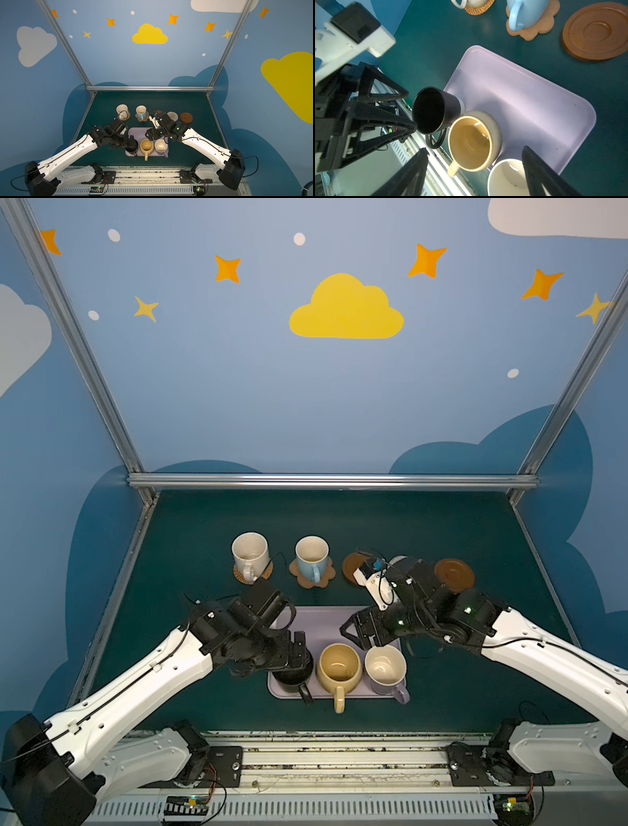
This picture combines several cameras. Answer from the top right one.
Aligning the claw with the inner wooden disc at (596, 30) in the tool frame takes ten inches right and three inches up.
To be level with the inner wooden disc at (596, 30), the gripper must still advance seven inches.
